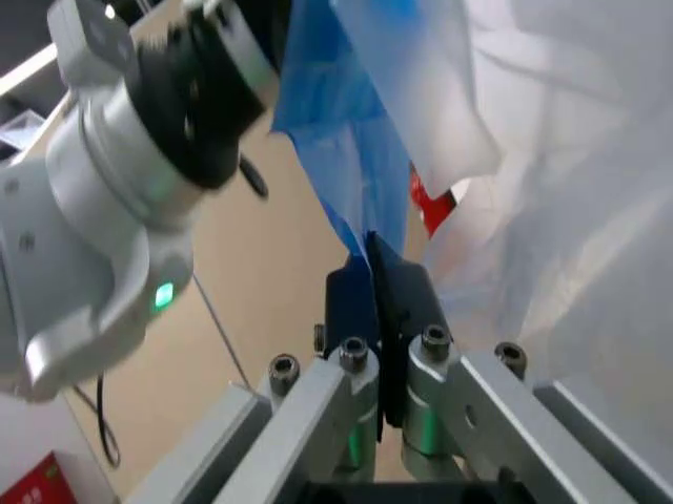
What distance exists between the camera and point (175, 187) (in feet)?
0.60

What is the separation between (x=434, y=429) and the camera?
90 mm

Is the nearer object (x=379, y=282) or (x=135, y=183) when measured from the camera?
(x=379, y=282)

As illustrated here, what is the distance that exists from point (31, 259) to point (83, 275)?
0.02 metres

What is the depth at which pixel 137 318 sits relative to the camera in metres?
0.20

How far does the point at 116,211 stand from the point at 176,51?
0.228ft

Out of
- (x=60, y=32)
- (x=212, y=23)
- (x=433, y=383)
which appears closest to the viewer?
(x=433, y=383)

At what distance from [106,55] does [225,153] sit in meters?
0.09

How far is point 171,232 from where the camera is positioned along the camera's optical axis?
0.20m

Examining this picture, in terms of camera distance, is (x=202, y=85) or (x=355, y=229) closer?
(x=355, y=229)

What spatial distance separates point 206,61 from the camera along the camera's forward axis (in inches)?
6.40

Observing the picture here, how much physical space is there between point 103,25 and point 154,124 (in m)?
0.09

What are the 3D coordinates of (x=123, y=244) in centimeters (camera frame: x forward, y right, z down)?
(18.4, -11.3, -0.4)

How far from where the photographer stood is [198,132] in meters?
0.17

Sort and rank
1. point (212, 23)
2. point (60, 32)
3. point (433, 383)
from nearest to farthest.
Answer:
point (433, 383) → point (212, 23) → point (60, 32)

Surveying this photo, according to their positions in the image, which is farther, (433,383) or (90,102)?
(90,102)

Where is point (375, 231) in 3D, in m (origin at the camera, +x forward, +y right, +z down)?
(0.141, 0.018, -0.007)

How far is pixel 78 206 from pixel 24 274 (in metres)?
0.04

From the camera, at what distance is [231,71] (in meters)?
0.17

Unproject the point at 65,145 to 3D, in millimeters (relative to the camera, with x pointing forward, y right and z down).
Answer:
(176, -139, -43)

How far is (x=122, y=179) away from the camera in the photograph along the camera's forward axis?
0.571 feet

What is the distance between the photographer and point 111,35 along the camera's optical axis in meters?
0.21

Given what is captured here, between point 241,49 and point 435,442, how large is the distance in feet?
0.49
